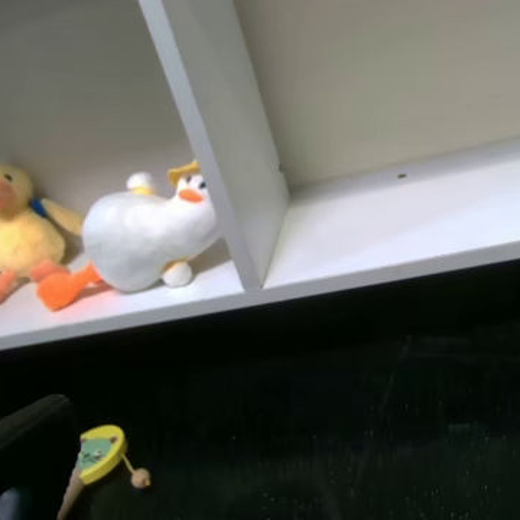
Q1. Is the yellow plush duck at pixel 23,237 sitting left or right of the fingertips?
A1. Left, I think.

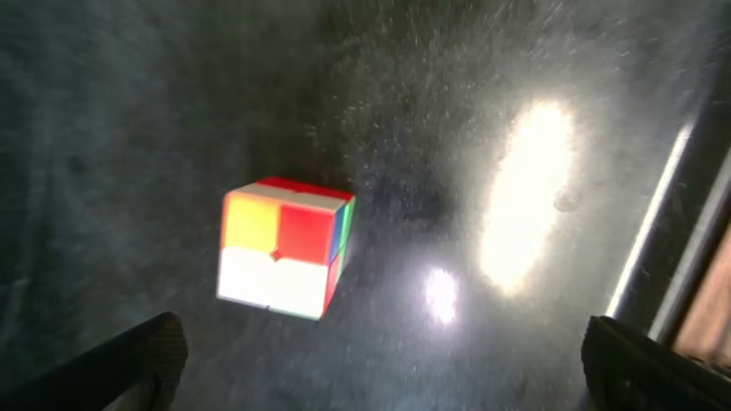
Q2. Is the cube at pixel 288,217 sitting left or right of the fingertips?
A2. Left, I think.

